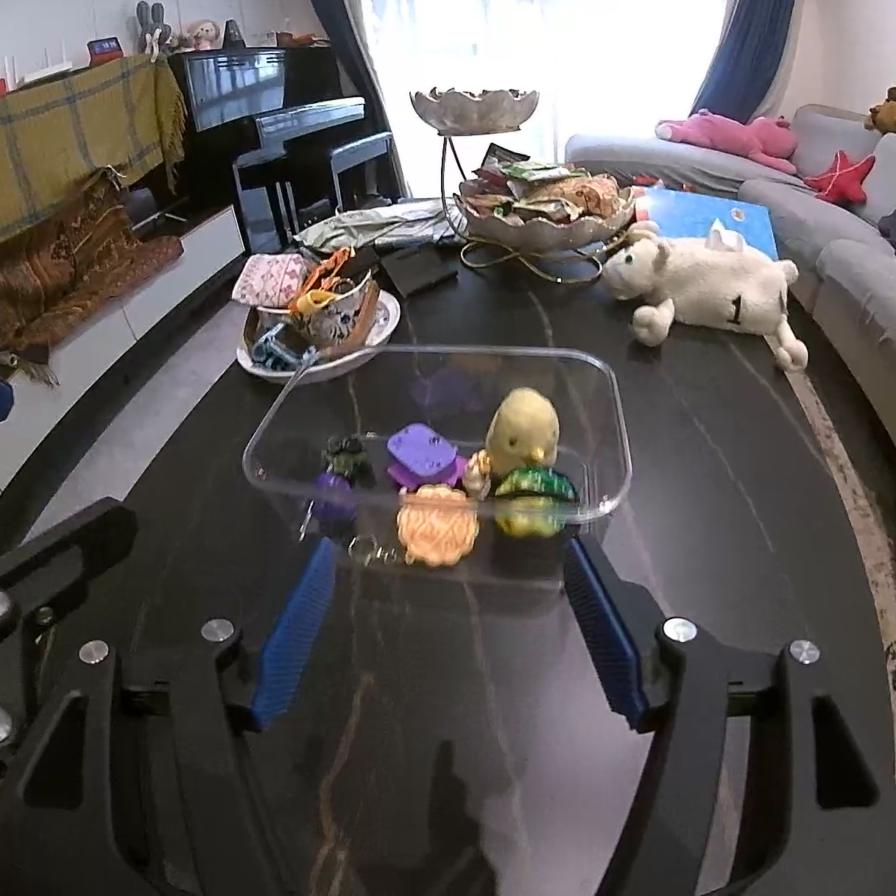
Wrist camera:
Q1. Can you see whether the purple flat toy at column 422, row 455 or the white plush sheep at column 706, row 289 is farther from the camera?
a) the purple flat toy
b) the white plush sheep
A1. b)

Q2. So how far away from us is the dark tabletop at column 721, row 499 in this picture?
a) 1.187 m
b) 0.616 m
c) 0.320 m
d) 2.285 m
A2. c)

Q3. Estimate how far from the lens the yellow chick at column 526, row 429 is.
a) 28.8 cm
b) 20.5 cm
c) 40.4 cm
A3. a)

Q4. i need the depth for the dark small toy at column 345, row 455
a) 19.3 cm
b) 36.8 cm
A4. b)

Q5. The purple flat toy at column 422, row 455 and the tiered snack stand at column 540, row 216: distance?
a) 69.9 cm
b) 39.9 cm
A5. b)

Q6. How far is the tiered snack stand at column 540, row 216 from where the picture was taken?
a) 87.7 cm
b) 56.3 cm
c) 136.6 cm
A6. b)

